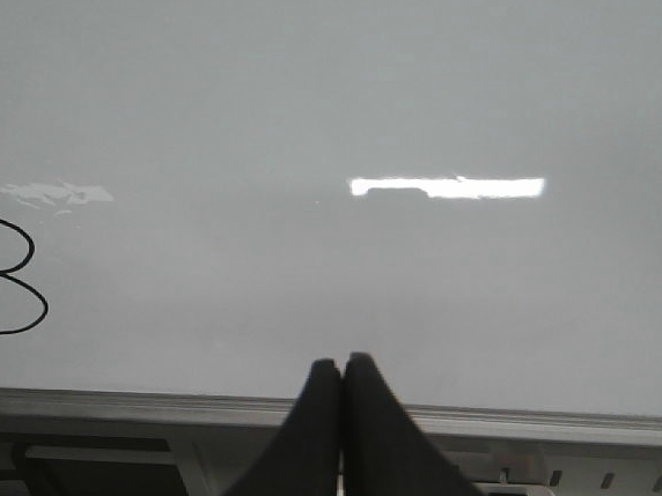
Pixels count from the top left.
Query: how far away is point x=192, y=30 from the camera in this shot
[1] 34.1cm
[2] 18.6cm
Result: 1
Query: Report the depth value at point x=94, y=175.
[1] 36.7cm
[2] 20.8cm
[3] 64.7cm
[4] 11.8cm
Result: 1
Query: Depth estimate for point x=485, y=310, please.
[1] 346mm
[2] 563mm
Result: 1
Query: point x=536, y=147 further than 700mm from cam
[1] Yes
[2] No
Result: 2
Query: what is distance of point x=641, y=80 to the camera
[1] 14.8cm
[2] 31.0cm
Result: 2
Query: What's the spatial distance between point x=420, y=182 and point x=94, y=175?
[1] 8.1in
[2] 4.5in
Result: 1
